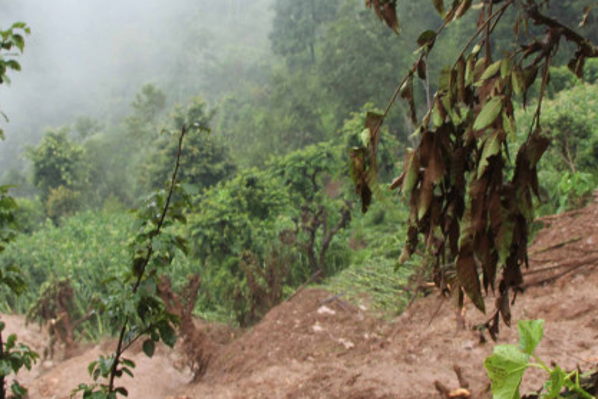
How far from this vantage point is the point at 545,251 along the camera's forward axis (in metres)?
6.83

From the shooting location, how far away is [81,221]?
15.8 m

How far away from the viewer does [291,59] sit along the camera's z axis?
3545cm

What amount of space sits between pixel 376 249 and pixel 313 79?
43.9 feet

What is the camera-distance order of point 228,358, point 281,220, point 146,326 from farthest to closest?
point 281,220 > point 228,358 > point 146,326

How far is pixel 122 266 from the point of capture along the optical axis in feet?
9.08

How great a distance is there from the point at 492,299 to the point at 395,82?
50.6ft

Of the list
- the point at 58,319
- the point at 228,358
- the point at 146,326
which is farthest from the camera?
the point at 58,319

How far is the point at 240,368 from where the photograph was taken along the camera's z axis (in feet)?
20.4

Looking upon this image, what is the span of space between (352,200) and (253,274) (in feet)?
7.47

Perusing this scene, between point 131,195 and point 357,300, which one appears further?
point 131,195

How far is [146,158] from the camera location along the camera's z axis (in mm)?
21688

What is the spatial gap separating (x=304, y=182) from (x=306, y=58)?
2577 cm

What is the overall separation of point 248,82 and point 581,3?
25589 mm

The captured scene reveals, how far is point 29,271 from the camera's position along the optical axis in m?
11.9

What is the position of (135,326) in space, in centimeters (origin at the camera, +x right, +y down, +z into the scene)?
(-53, 40, 227)

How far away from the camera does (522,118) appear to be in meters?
13.1

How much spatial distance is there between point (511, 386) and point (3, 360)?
1573 mm

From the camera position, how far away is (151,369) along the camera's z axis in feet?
22.1

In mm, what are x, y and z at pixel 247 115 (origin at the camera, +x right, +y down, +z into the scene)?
(-2065, -3422, 27270)

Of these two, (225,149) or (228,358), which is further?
(225,149)

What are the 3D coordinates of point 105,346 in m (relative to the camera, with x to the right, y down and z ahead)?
(-2.08, 1.56, 7.59)

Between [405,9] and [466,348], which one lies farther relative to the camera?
[405,9]
